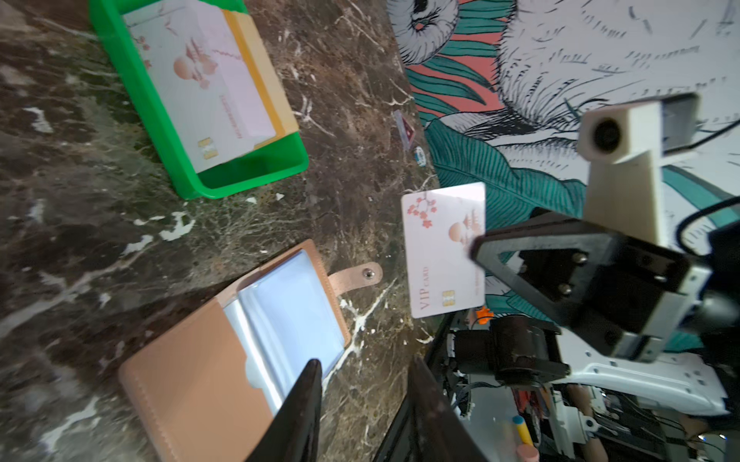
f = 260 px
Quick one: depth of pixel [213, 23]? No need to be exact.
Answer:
0.17 m, roughly.
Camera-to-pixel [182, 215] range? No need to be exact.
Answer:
Somewhere near 0.17 m.
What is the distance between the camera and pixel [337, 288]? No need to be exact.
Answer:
0.26 m, roughly.
